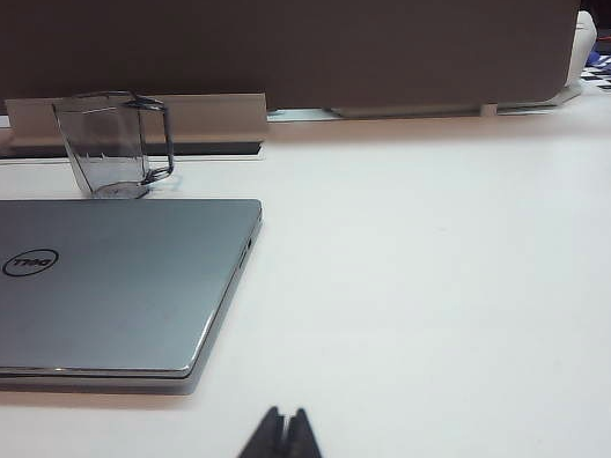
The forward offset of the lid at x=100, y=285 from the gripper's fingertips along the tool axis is 0.239 m.
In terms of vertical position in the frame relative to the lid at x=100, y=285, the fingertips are further down.
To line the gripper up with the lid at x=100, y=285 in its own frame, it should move 0.169 m to the left and 0.157 m down.
